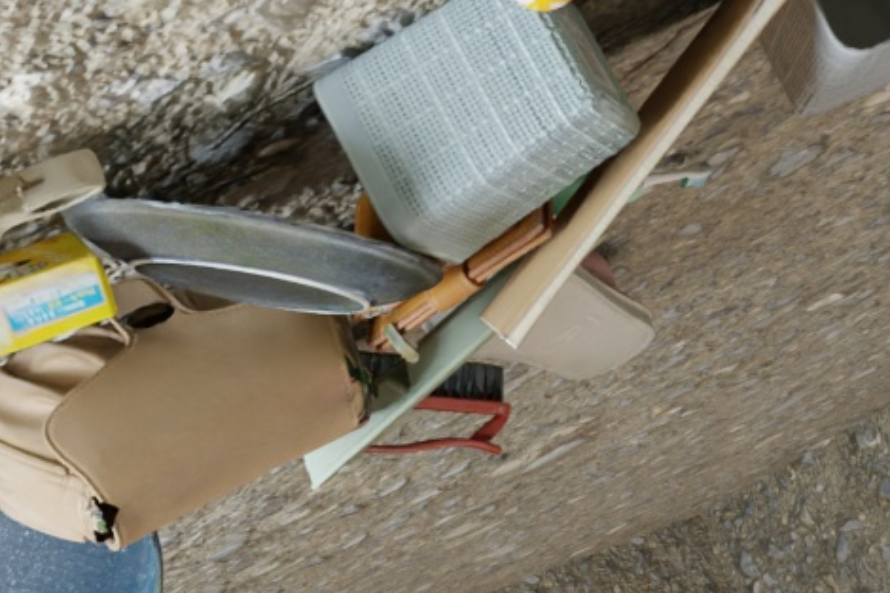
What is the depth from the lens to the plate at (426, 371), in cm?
102.9
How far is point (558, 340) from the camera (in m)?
1.197
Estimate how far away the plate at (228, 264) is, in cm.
80.6
